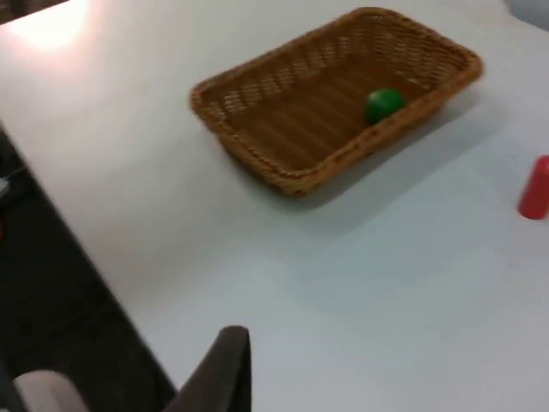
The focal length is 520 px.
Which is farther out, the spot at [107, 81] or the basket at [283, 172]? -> spot at [107, 81]
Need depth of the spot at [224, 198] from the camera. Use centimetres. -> 54.8
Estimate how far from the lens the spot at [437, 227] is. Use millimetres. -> 508
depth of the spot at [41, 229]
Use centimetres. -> 156.6
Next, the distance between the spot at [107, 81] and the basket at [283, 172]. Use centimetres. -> 35.1
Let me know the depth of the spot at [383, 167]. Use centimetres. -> 56.8
